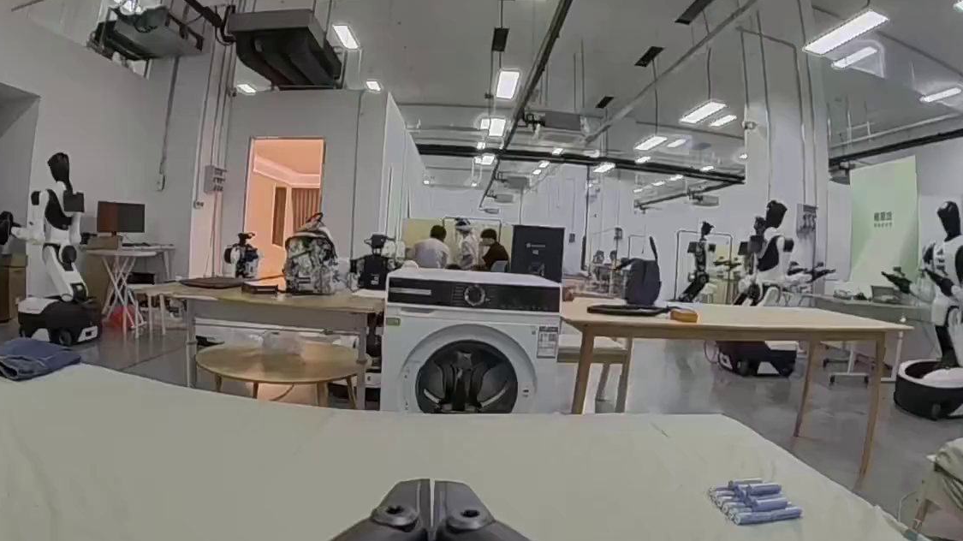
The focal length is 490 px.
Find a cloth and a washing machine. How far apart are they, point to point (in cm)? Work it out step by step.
Cloth: pixel (20, 356), depth ≈ 95.5 cm
Washing machine: pixel (466, 338), depth ≈ 160.2 cm
Offset across the image ≈ 117.4 cm
Depth offset = 160.2 − 95.5 = 64.7 cm
Distance = √(offset across the image² + depth offset²) = √(117.4² + 64.7²) = 134.0 cm
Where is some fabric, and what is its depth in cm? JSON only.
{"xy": [55, 534], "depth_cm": 44.0}
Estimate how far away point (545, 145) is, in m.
8.79
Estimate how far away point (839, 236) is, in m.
5.17
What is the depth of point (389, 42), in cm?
907.6
